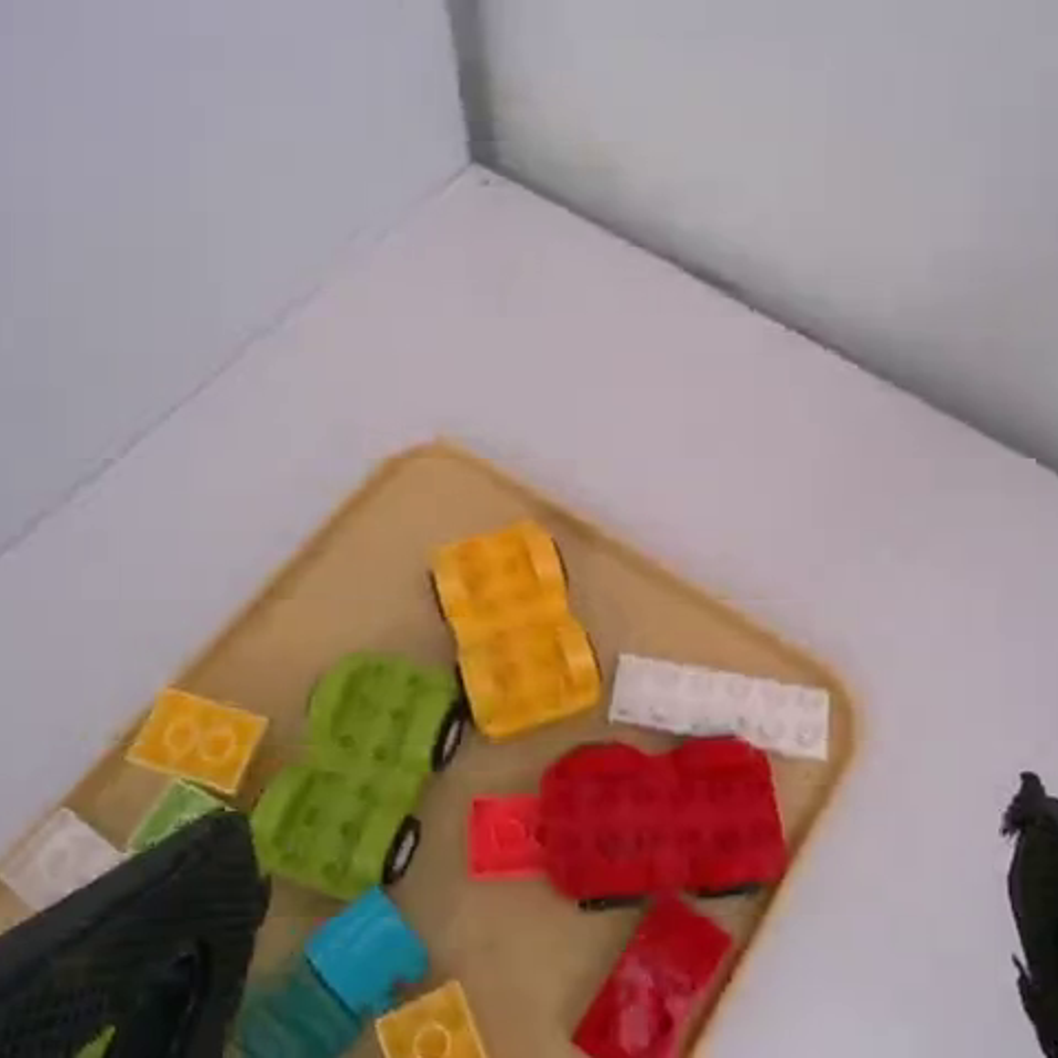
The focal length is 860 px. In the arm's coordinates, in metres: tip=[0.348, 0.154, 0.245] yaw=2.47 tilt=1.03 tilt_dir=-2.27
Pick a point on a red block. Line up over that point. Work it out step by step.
Red block: pixel (653, 977)
Spot straight below the gripper: (607, 1013)
Offset right in the picture ≈ 0.017 m
Offset up in the picture ≈ 0.012 m
Picture right, in the arm's axes = (cos(yaw), sin(yaw)) = (cos(2.47), sin(2.47)) = (-0.783, 0.622)
Picture up, in the arm's axes = (-sin(yaw), cos(yaw)) = (-0.622, -0.783)
Move = offset right × picture right + offset up × picture up = 0.017 × (-0.783, 0.622) + 0.012 × (-0.622, -0.783) = (-0.021, 0.001) m
Target = tip + move = (0.348, 0.154) + (-0.021, 0.001) = (0.327, 0.155) m
Length of the move = √((-0.021)² + 0.001²) = 0.021 m
Lined up already (within 0.02 m)? 0.021 ≥ 0.02, so no
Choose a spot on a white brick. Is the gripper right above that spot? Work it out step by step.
White brick: pixel (721, 706)
Spot straight below the gripper: (607, 1013)
Offset right in the picture ≈ 0.049 m
Offset up in the picture ≈ 0.121 m
Picture right, in the arm's axes = (cos(yaw), sin(yaw)) = (cos(2.47), sin(2.47)) = (-0.783, 0.622)
Picture up, in the arm's axes = (-sin(yaw), cos(yaw)) = (-0.622, -0.783)
Move = offset right × picture right + offset up × picture up = 0.049 × (-0.783, 0.622) + 0.121 × (-0.622, -0.783) = (-0.114, -0.064) m
Target = tip + move = (0.348, 0.154) + (-0.114, -0.064) = (0.234, 0.090) m
Length of the move = √((-0.114)² + (-0.064)²) = 0.131 m
Lined up (within 0.02 m)? 0.131 ≥ 0.02, so no
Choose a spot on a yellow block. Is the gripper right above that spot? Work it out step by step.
Yellow block: pixel (195, 737)
Spot straight below the gripper: (607, 1013)
Offset right in the picture ≈ -0.170 m
Offset up in the picture ≈ 0.100 m
Picture right, in the arm's axes = (cos(yaw), sin(yaw)) = (cos(2.47), sin(2.47)) = (-0.783, 0.622)
Picture up, in the arm's axes = (-sin(yaw), cos(yaw)) = (-0.622, -0.783)
Move = offset right × picture right + offset up × picture up = -0.170 × (-0.783, 0.622) + 0.100 × (-0.622, -0.783) = (0.071, -0.184) m
Target = tip + move = (0.348, 0.154) + (0.071, -0.184) = (0.419, -0.030) m
Length of the move = √(0.071² + (-0.184)²) = 0.197 m
Lined up (within 0.02 m)? 0.197 ≥ 0.02, so no
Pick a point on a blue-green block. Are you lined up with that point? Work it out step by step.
Blue-green block: pixel (366, 951)
Spot straight below the gripper: (607, 1013)
Offset right in the picture ≈ -0.087 m
Offset up in the picture ≈ 0.020 m
Picture right, in the arm's axes = (cos(yaw), sin(yaw)) = (cos(2.47), sin(2.47)) = (-0.783, 0.622)
Picture up, in the arm's axes = (-sin(yaw), cos(yaw)) = (-0.622, -0.783)
Move = offset right × picture right + offset up × picture up = -0.087 × (-0.783, 0.622) + 0.020 × (-0.622, -0.783) = (0.056, -0.070) m
Target = tip + move = (0.348, 0.154) + (0.056, -0.070) = (0.404, 0.084) m
Length of the move = √(0.056² + (-0.070)²) = 0.090 m
Lined up (within 0.02 m)? 0.090 ≥ 0.02, so no
